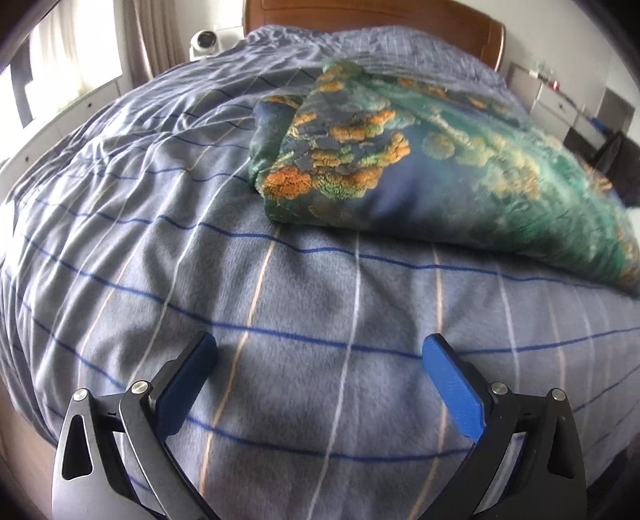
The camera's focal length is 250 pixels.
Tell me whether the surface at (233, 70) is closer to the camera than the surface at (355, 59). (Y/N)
Y
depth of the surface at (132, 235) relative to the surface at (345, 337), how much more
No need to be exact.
3 cm
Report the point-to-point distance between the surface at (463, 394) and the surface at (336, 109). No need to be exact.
16 cm
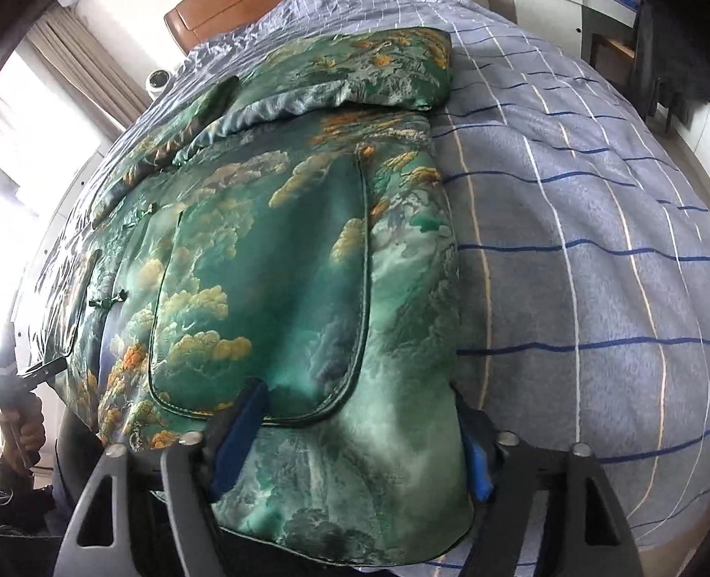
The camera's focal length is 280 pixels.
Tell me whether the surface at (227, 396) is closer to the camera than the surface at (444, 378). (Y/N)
N
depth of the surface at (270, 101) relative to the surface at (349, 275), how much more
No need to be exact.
11 cm
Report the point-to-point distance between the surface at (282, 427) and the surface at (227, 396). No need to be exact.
3 cm
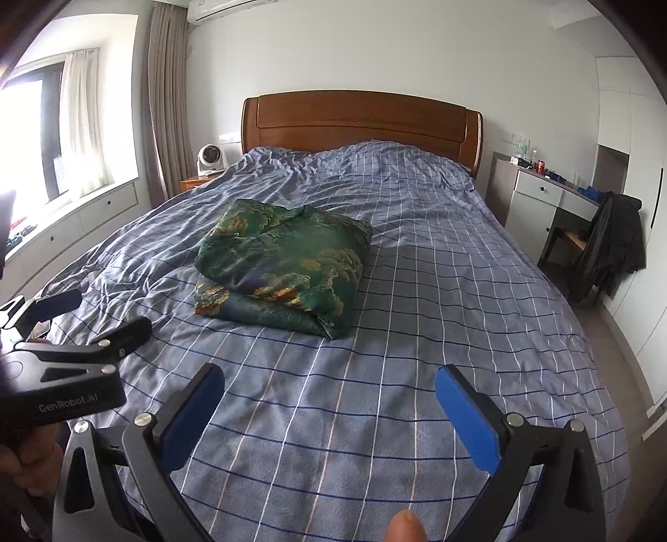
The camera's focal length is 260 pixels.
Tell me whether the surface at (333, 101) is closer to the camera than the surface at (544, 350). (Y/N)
N
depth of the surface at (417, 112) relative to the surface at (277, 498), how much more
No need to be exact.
123 cm
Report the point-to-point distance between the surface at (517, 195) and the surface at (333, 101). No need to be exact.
141 cm
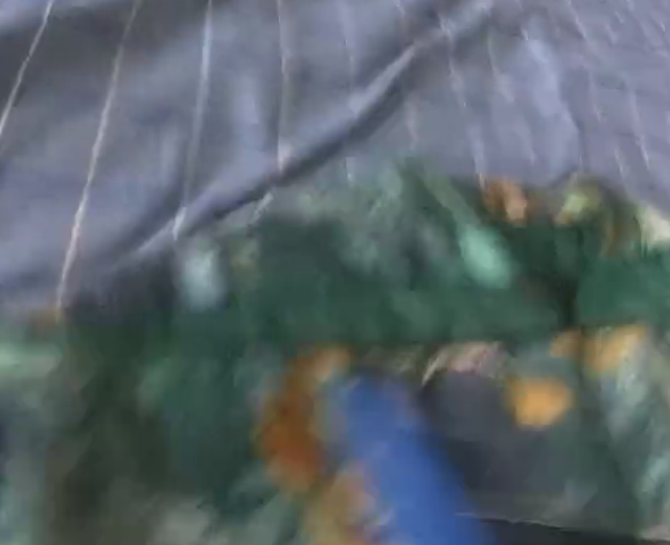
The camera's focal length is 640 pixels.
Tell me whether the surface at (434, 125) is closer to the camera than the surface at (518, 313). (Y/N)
N
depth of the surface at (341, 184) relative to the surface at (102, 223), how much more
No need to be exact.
8 cm
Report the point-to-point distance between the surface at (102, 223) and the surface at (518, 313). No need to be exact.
20 cm
